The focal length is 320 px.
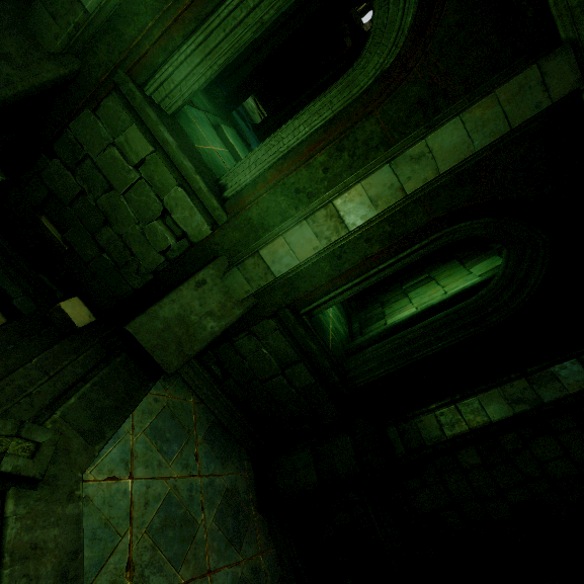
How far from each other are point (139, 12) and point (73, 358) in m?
4.65

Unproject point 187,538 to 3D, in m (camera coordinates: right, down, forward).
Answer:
(-1.40, 3.31, 4.16)

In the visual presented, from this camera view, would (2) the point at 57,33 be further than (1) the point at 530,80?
Yes

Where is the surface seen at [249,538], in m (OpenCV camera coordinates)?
(-0.69, 3.98, 5.04)

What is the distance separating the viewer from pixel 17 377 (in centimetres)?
389

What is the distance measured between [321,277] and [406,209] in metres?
1.51

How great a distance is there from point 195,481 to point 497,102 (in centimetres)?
633

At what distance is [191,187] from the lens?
189 inches

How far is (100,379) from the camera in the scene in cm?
428

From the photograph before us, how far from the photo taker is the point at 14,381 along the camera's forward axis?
3.84 metres

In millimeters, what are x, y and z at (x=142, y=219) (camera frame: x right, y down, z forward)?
(-2366, -1141, 5072)

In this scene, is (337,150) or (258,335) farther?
(258,335)

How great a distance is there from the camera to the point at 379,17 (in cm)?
432

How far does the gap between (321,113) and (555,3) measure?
257 centimetres

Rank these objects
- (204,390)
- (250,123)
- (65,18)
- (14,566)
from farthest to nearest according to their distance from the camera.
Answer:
(250,123) → (204,390) → (65,18) → (14,566)

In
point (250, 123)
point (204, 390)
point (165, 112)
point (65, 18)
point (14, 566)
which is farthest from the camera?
point (250, 123)

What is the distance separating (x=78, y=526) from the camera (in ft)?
10.5

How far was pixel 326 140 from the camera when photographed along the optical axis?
14.5 ft

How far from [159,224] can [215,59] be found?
2451 millimetres

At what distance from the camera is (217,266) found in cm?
496

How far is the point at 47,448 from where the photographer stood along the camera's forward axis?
126 inches

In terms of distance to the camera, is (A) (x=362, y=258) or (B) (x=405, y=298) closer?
(A) (x=362, y=258)

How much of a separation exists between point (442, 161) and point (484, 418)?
12.3 feet
